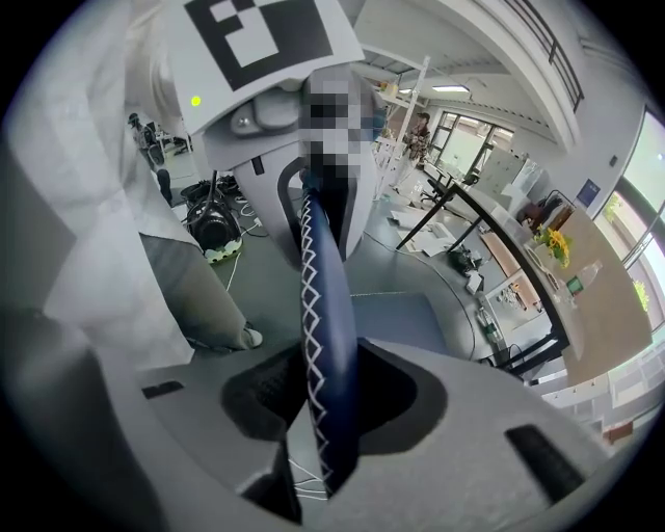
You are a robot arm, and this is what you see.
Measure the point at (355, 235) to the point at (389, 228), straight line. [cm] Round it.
They're about 155 cm apart.

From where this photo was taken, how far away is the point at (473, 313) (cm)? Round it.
Estimated at 104 cm.

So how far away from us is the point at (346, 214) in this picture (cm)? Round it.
Roughly 12 cm from the viewpoint.

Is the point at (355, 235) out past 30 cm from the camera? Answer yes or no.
No

